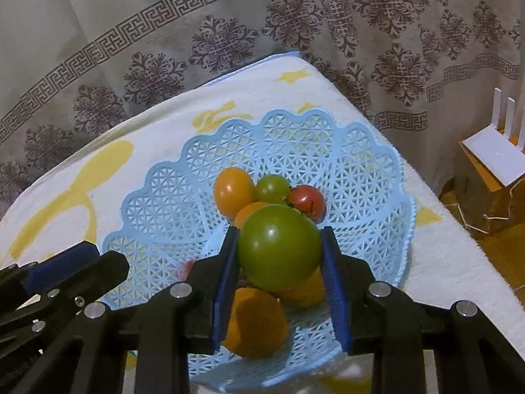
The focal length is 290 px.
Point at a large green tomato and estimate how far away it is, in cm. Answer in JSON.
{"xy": [279, 242], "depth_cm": 10.2}
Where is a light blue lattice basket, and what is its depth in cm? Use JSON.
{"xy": [174, 223], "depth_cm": 23.4}
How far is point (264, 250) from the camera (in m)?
0.103
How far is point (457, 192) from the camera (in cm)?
87.8
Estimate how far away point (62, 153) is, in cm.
55.7
